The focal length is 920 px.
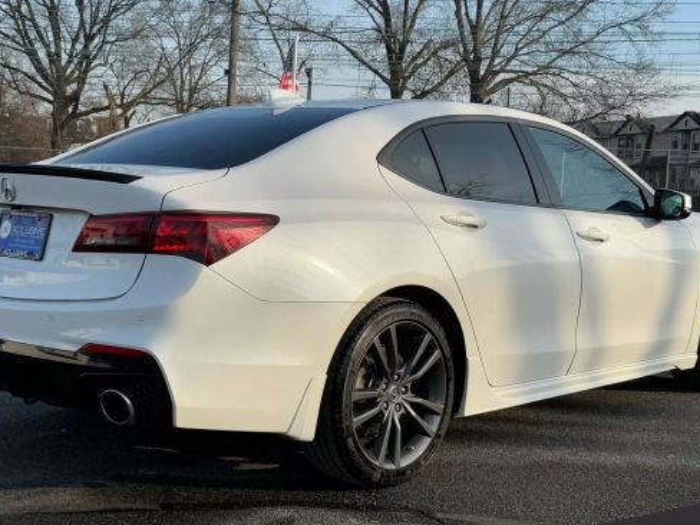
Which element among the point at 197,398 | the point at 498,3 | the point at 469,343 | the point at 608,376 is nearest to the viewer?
the point at 197,398

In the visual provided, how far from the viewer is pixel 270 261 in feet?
11.0

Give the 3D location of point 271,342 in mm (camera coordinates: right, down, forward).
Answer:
(-285, 290, 3347)

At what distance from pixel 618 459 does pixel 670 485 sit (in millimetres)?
392

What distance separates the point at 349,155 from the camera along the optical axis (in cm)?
384

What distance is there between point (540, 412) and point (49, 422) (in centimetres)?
265

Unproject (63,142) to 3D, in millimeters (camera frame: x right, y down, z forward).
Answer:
(-14704, -6154, 46956)

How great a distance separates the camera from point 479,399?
13.6ft

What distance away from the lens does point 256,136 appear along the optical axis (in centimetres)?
392

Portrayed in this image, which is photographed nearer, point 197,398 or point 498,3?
point 197,398

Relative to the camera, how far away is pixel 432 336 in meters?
3.89

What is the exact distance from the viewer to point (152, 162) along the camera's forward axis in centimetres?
383

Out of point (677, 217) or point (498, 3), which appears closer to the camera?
point (677, 217)

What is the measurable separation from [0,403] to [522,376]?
2.74 m

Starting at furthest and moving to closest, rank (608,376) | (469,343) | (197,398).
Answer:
(608,376) → (469,343) → (197,398)

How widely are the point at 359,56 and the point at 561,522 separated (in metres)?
40.3

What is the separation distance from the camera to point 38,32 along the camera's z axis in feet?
150

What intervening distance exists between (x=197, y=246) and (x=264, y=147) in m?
0.71

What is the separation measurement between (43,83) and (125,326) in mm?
47167

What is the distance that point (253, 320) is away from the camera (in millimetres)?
3302

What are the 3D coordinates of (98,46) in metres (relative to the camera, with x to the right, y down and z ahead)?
(-12.84, -11.01, 46.57)

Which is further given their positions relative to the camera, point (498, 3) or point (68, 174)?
point (498, 3)

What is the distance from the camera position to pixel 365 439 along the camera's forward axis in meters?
3.79
